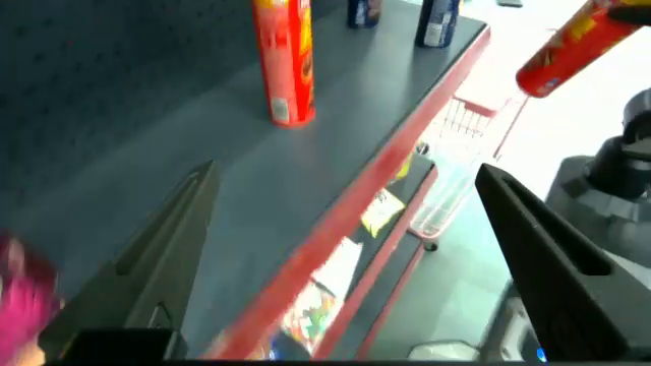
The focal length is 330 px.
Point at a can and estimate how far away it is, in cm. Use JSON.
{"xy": [281, 15], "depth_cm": 36.3}
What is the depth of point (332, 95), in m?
0.518
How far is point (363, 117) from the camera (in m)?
0.476
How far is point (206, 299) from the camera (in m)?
0.305
